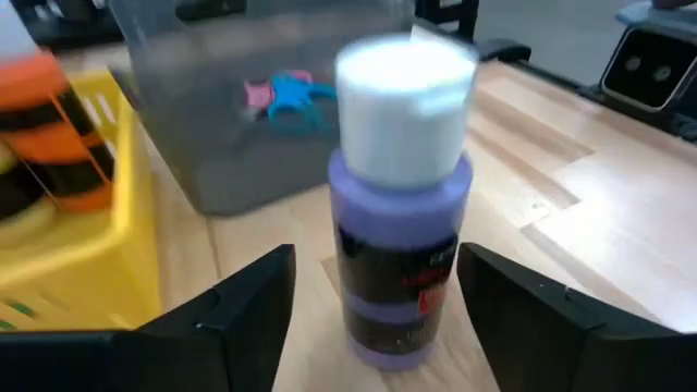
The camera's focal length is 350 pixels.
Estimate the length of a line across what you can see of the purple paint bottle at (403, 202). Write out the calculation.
Physical size ≈ 2.9 cm
Endpoints: (331, 199), (464, 205)
Size in the image = √((464 − 331)² + (205 − 199)²) = 133 px
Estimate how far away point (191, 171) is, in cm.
15.7
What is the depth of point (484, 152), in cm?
21.6
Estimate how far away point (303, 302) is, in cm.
14.3
